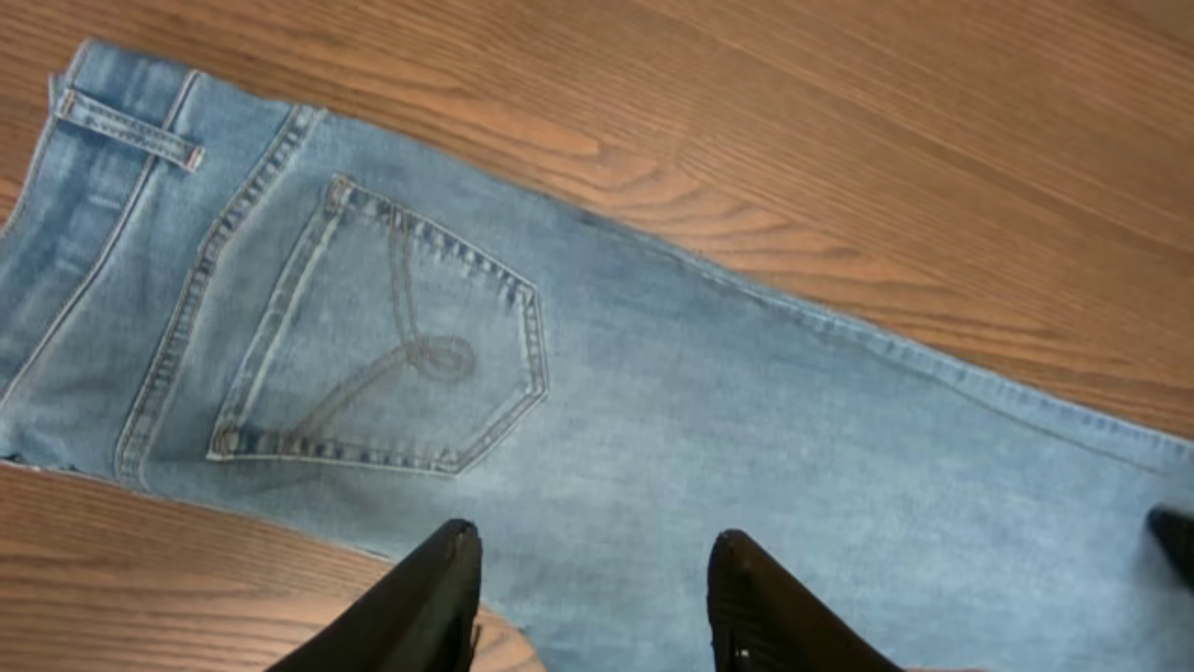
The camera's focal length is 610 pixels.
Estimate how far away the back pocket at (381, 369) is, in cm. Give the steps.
Real span ≈ 14.0 cm
Endpoints: (266, 312), (506, 432)
Span in pixels = √((506 − 266)² + (432 − 312)²) = 268 px
Distance = focal length × real span / span in pixels = 610 × 14.0 / 268 = 31.9 cm
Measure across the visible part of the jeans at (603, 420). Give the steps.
Real span ≈ 23.8 cm
Endpoints: (525, 628), (671, 244)
Span in pixels = √((671 − 525)² + (628 − 244)²) = 411 px
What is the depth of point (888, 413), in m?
0.406
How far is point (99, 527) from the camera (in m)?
0.291
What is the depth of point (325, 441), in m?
0.317
